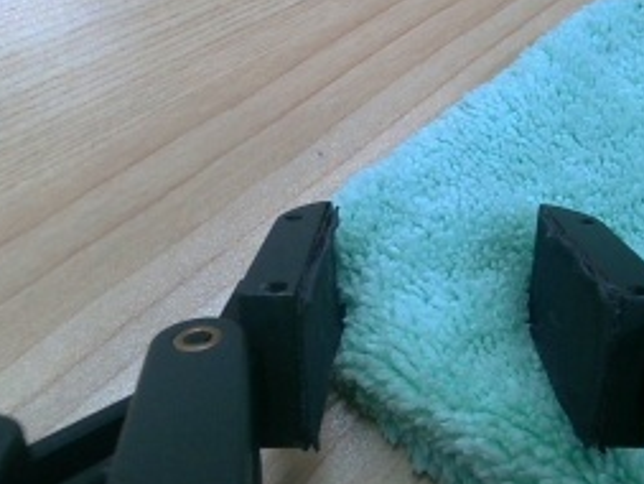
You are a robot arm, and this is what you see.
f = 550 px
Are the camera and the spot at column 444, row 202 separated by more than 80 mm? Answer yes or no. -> Yes.
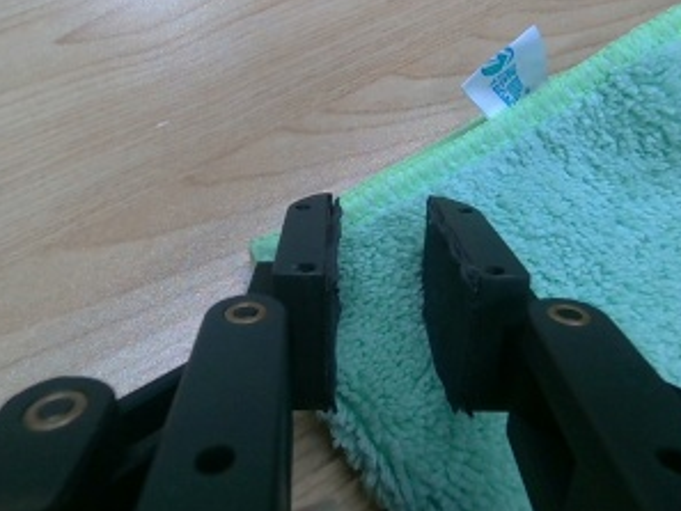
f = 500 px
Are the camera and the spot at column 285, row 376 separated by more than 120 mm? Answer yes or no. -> No.
